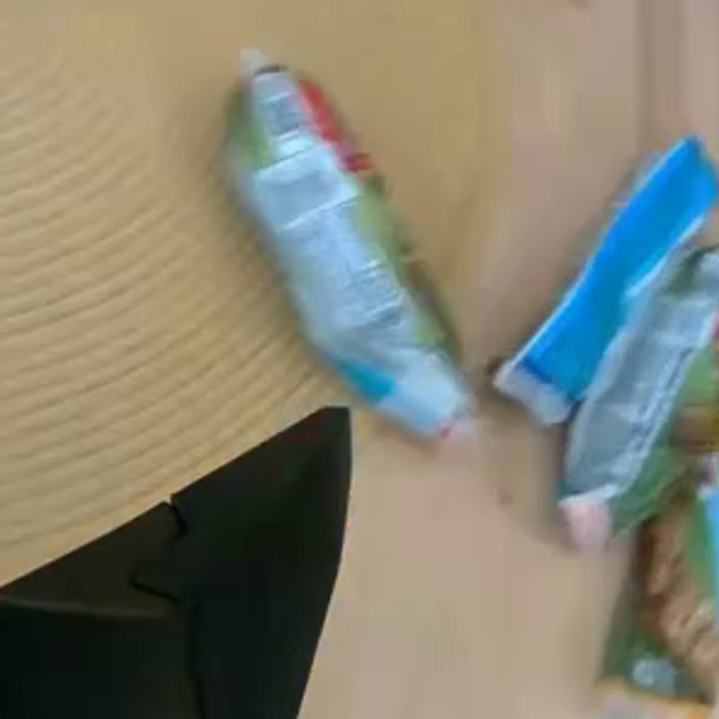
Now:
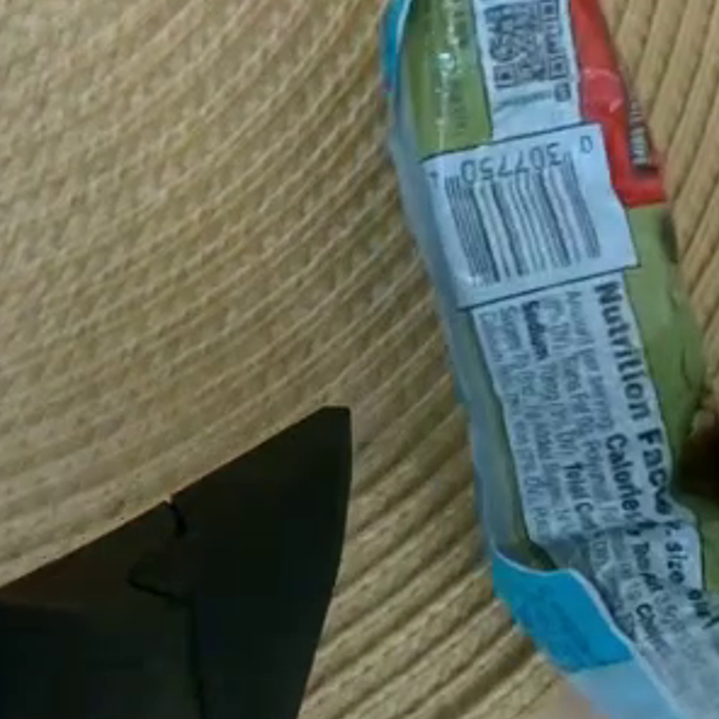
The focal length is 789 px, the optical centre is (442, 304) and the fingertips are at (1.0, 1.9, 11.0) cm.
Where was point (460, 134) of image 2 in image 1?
[266, 161]
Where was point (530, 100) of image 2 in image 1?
[292, 139]
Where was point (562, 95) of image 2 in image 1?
[306, 134]
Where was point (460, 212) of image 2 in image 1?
[270, 195]
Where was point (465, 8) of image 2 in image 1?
[257, 106]
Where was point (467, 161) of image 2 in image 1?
[272, 171]
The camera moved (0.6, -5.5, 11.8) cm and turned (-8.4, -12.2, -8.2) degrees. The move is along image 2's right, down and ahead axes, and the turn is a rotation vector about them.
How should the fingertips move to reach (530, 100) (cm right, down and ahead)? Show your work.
In image 1: (292, 139)
Lens distortion: small
Without the rotation = (292, 139) rotated by (8.4, 12.2, 8.2) degrees = (493, 8)
Disparity in y = 8 - 100 = -92 px
Pixels from centre = 8 - 304 = -296 px
Depth = (focal length · move down - pixels from centre · move ahead) / disparity = (789 · (-5.5) - (-296) · 11.8) / (-92) = (-4339.5 - (-3492.8)) / (-92) = -846.7 / (-92) = 9.2 cm
Right of the camera = (x - centre x) · depth / focal length = (530 - 442) · 9.2 / 789 = 1.0 cm
Down from the camera = (y - centre y) · depth / focal length = (100 - 304) · 9.2 / 789 = -2.4 cm
From the fingertips = (right, down, depth) - fingertips = (1.0, -2.4, 9.2) - (1.0, 1.9, 11.0) = (0.0, -4.3, -1.8) cm
Between the fingers? no
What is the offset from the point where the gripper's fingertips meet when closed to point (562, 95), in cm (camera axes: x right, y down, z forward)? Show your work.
In image 1: (306, 134)
Lens distortion: small
Without the rotation = (306, 134) rotated by (8.4, 12.2, 8.2) degrees = (508, 4)
Disparity in y = 4 - 95 = -91 px
Pixels from centre = 4 - 304 = -300 px
Depth = (focal length · move down - pixels from centre · move ahead) / disparity = (789 · (-5.5) - (-300) · 11.8) / (-91) = (-4339.5 - (-3540)) / (-91) = -799.5 / (-91) = 8.8 cm
Right of the camera = (x - centre x) · depth / focal length = (562 - 442) · 8.8 / 789 = 1.3 cm
Down from the camera = (y - centre y) · depth / focal length = (95 - 304) · 8.8 / 789 = -2.3 cm
From the fingertips = (right, down, depth) - fingertips = (1.3, -2.3, 8.8) - (1.0, 1.9, 11.0) = (0.3, -4.2, -2.2) cm
Between the fingers? no
